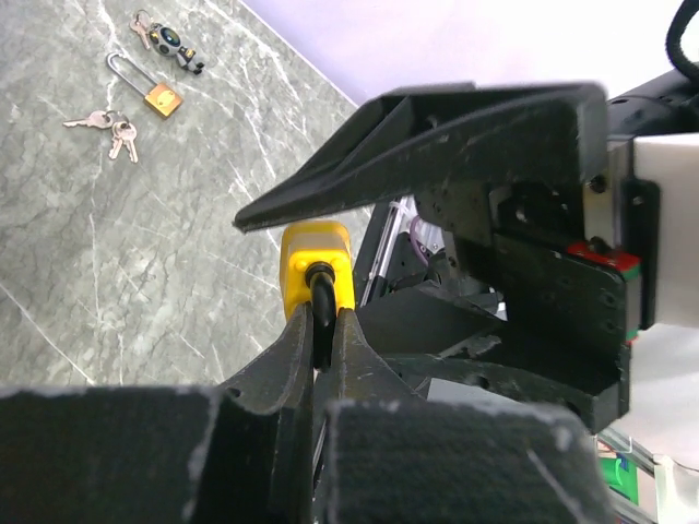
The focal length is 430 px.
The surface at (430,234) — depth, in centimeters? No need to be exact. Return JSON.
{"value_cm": 63}
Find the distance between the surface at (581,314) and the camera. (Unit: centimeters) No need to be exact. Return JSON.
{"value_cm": 14}
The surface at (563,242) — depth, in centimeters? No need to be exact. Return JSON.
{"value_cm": 14}
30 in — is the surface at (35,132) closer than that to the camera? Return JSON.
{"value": true}
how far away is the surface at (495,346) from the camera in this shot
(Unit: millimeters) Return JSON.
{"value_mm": 161}
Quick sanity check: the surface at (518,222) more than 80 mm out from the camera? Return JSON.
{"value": true}
